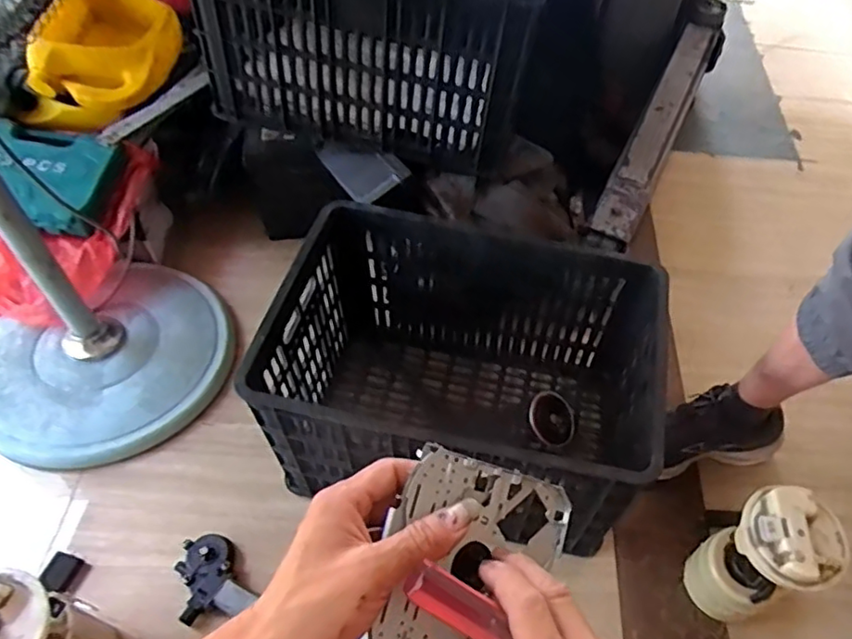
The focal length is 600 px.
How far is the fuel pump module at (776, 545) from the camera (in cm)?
77.3
